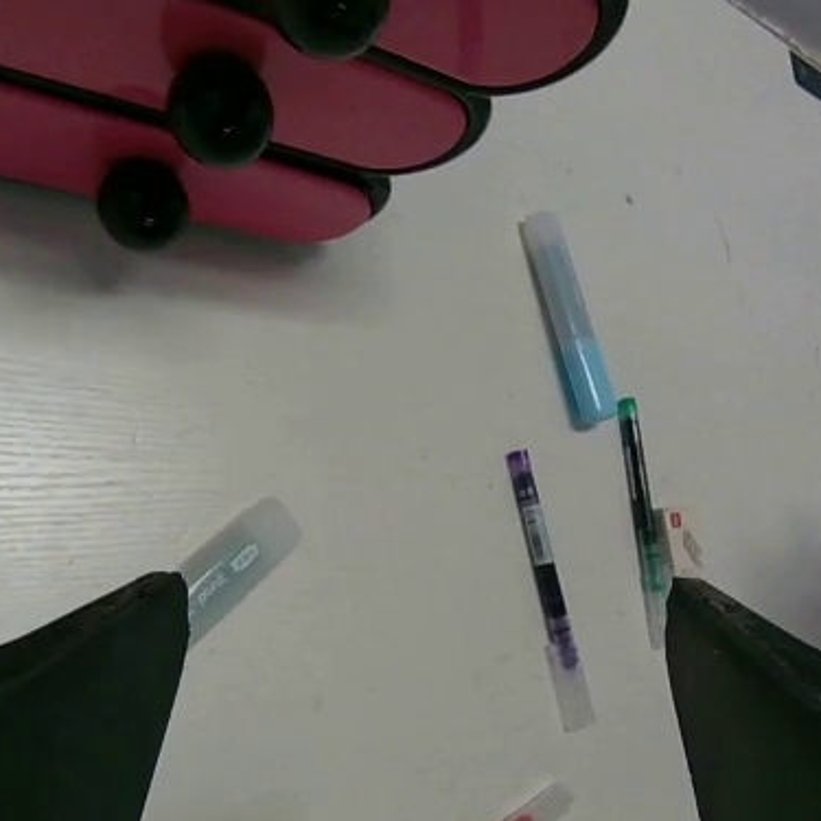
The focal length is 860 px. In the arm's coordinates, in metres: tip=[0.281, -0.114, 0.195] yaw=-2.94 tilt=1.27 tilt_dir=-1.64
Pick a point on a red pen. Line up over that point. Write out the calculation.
Red pen: at (548, 806)
Where the gripper would land: (70, 665)
Offset right in the image ≈ 0.225 m
Offset up in the image ≈ -0.051 m
Image right, in the arm's axes = (cos(yaw), sin(yaw)) = (cos(-2.94), sin(-2.94)) = (-0.980, -0.200)
Image up, in the arm's axes = (-sin(yaw), cos(yaw)) = (0.200, -0.980)
Move = offset right × image right + offset up × image up = 0.225 × (-0.980, -0.200) + (-0.051) × (0.200, -0.980) = (-0.231, 0.005) m
Target = tip + move = (0.281, -0.114) + (-0.231, 0.005) = (0.050, -0.109) m
Distance to move = √((-0.231)² + 0.005²) = 0.231 m
Lined up before moving (within 0.02 m)? 0.231 ≥ 0.02, so no
